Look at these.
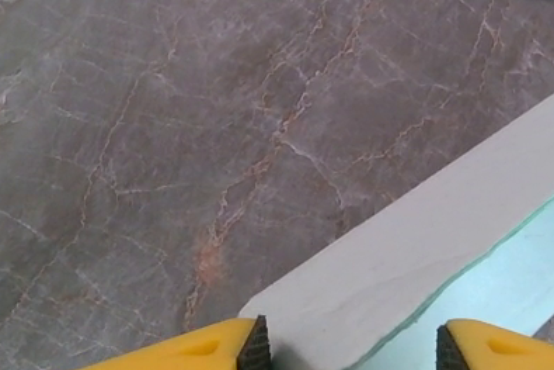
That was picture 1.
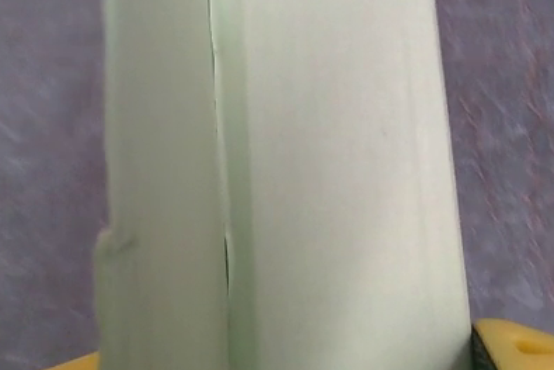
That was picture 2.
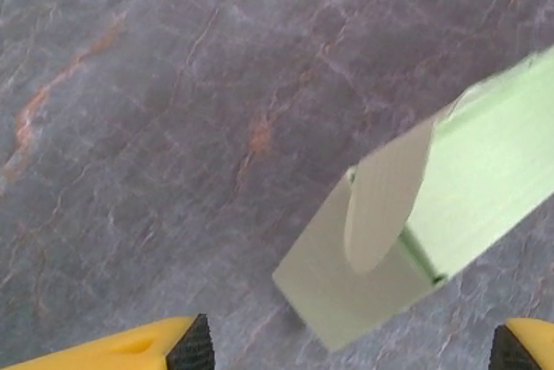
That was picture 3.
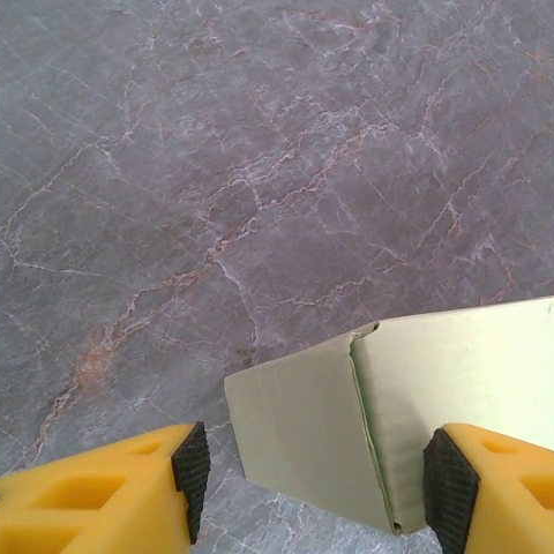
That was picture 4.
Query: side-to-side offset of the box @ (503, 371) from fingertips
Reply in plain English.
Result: Roughly 44 millimeters right for the box @ (503, 371).
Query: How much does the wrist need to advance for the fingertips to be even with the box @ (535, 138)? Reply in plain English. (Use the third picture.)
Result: 92 millimeters from the fingertips.
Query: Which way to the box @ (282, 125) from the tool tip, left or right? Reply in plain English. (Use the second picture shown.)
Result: Left, I think.
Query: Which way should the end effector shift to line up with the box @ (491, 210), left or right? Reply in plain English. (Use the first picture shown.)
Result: Right, no doubt.
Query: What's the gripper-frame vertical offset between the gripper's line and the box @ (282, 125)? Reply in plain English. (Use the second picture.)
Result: Move 39 millimeters up.
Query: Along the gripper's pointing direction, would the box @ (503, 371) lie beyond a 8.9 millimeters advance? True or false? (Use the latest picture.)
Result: true
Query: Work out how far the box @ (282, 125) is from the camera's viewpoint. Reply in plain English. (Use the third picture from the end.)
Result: That's 80 millimeters.
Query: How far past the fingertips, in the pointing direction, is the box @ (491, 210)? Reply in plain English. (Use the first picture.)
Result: About 23 millimeters, forward only.
